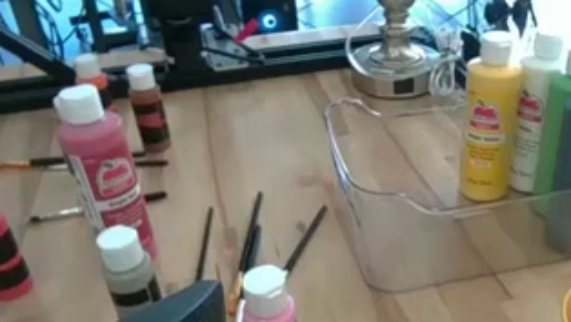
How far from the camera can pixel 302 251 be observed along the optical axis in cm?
53.9

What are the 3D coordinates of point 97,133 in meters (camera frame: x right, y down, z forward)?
(-0.141, -0.020, 0.482)

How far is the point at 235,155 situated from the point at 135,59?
315 mm

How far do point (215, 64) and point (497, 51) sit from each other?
1.597 ft

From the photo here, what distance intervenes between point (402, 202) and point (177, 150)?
0.370m

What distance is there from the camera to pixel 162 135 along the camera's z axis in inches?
28.35

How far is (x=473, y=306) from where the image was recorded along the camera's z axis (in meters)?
0.457

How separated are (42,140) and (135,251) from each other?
41.4 cm

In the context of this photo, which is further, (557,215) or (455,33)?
(455,33)

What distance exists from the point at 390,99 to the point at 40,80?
0.489 m

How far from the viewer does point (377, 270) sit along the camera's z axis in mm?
479

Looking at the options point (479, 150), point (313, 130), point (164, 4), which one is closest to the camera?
point (479, 150)

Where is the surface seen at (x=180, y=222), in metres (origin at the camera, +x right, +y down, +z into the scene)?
(-0.100, 0.062, 0.600)

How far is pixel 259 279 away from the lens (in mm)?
368

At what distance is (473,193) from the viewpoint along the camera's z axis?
568 millimetres

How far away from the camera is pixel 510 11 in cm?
266.3

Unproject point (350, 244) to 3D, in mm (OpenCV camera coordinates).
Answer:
(61, 77, 542)

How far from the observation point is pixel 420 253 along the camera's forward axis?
45.7 cm

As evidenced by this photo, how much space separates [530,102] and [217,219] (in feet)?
1.044

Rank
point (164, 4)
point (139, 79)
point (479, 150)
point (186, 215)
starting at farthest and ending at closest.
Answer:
point (164, 4), point (139, 79), point (186, 215), point (479, 150)

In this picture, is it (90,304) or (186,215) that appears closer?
(90,304)

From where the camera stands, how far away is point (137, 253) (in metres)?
0.421
